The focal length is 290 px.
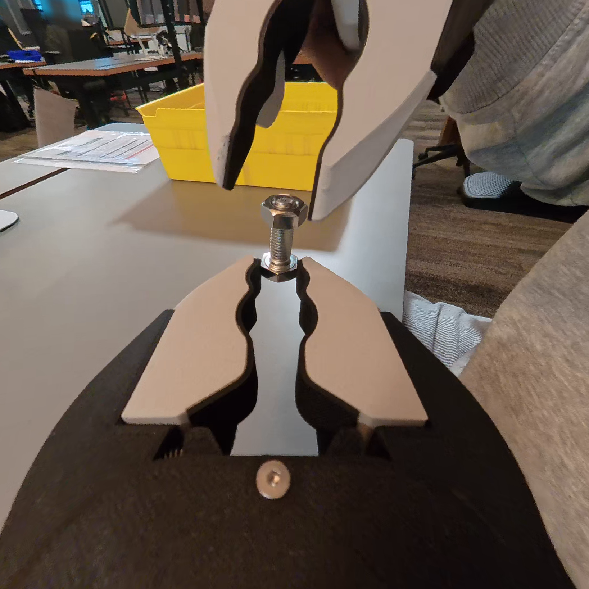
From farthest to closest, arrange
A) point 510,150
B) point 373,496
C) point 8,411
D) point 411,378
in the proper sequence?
point 510,150 → point 8,411 → point 411,378 → point 373,496

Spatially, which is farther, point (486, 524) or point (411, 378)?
point (411, 378)

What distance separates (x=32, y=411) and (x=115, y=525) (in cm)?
20.4

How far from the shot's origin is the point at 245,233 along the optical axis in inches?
13.19

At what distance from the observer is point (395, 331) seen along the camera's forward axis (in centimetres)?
8.8

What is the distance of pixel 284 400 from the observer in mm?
192

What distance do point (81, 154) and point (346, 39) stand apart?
63.6 centimetres

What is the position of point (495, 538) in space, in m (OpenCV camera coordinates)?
(0.030, 0.036, 0.047)

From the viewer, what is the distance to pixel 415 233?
64.64 inches

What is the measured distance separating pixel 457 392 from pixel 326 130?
0.341 metres

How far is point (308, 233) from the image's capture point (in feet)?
1.091

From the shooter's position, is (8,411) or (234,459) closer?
(234,459)

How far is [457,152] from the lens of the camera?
2086 millimetres

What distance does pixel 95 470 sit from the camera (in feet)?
0.178

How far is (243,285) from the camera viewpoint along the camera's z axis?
0.105 m

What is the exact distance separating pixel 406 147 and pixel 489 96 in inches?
14.44

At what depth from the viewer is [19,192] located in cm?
42.6

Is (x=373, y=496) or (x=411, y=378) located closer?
(x=373, y=496)

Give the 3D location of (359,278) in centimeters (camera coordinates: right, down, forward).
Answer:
(6.0, -1.6, 27.8)

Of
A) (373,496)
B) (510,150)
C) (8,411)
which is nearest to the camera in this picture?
(373,496)

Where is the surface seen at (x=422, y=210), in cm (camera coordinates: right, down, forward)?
(78.8, -53.1, 183.0)

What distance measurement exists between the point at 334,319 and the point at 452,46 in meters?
0.085

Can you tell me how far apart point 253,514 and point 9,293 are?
0.347m
